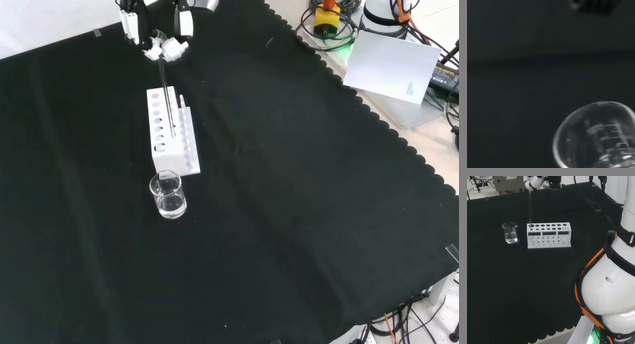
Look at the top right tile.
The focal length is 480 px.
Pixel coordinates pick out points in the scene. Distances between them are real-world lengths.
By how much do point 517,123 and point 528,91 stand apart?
4.5 centimetres

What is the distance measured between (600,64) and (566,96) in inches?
2.16

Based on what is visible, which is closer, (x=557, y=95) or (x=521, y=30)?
(x=557, y=95)

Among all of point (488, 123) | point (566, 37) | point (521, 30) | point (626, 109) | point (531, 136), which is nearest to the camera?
point (626, 109)

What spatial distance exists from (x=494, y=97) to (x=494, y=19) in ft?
0.526

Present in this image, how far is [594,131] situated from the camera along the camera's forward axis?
0.401m

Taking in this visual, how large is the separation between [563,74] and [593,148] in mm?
165

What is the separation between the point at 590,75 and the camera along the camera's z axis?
21.51 inches

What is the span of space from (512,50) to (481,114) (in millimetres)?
104

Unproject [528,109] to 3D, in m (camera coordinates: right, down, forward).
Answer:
(-0.026, 0.028, 0.548)

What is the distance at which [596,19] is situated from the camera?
60.8 cm

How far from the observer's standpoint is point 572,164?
0.389 metres

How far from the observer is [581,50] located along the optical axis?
58.1 centimetres

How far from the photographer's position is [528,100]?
1.824 feet

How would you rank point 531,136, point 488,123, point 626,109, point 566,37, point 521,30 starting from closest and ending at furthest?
point 626,109 → point 531,136 → point 488,123 → point 566,37 → point 521,30

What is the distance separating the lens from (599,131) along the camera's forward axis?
402 millimetres

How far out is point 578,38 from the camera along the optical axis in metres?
0.598

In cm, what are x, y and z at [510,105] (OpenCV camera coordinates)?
(-4.7, 2.4, 56.3)

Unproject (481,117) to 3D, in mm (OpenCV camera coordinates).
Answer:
(-80, 38, 567)

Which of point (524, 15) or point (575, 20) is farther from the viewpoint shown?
point (524, 15)

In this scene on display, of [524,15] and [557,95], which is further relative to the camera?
[524,15]

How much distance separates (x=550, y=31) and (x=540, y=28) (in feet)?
0.063

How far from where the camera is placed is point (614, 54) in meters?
0.554
